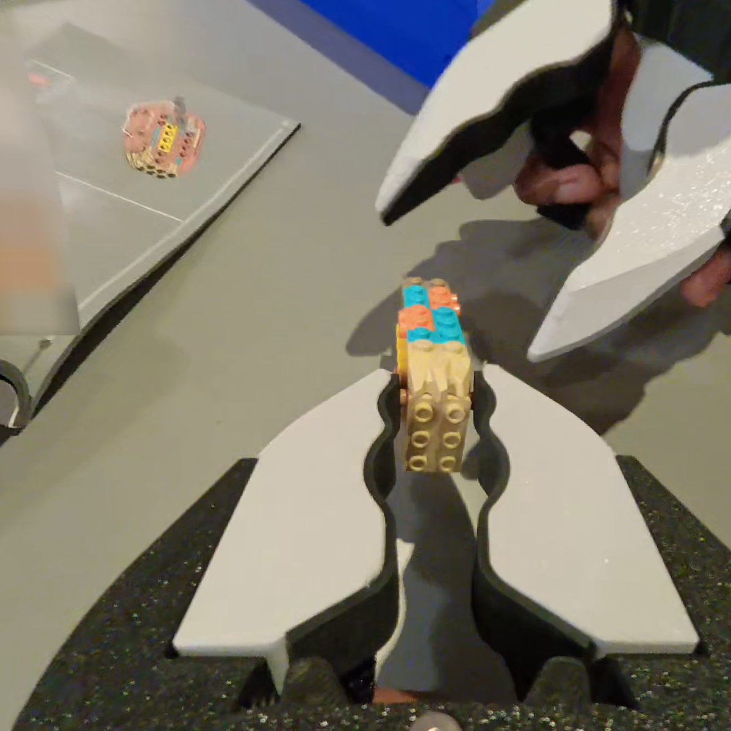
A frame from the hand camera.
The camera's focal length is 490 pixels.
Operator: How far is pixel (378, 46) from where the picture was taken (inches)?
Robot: approximately 12.8 in
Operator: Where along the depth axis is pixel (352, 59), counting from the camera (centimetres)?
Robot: approximately 32.1 cm
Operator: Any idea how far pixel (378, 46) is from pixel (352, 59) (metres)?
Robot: approximately 0.019 m
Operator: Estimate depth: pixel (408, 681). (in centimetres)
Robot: approximately 13.5 cm
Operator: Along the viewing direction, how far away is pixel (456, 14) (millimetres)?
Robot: approximately 267 mm
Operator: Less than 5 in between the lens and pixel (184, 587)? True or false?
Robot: true
